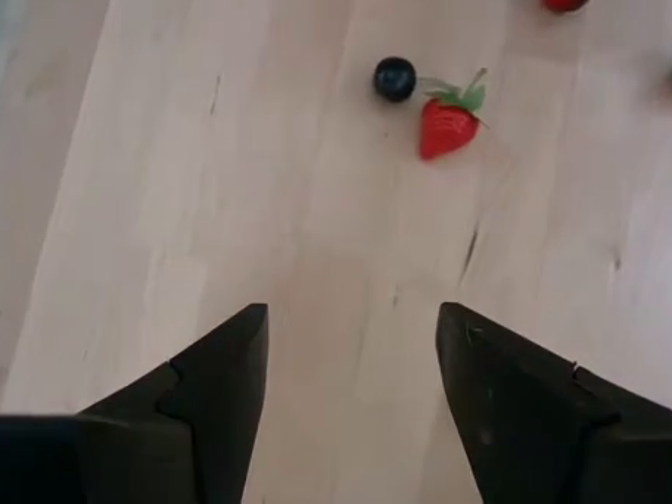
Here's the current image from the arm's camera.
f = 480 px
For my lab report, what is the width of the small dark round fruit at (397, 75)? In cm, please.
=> 2.4 centimetres
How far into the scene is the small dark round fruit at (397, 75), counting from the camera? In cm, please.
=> 26.6 centimetres or so.
